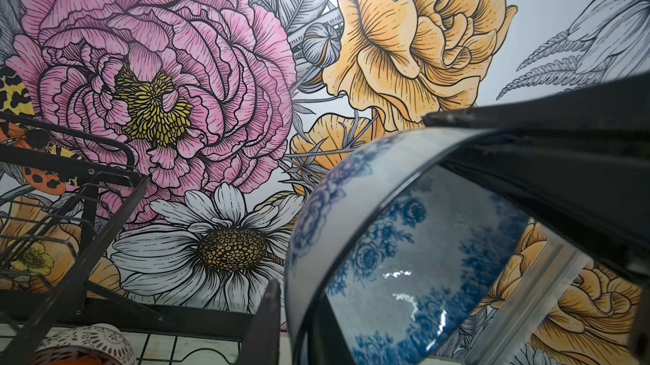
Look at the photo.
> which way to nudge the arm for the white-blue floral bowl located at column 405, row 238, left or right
right
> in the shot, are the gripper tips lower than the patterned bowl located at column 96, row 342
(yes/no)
no
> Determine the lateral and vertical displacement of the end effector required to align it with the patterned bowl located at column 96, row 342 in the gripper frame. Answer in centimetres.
18.6 cm left / 16.9 cm down
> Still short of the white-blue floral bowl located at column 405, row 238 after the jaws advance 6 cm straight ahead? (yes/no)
no
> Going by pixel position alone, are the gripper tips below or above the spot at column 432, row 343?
above
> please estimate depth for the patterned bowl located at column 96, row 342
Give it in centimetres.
roughly 23.5 cm
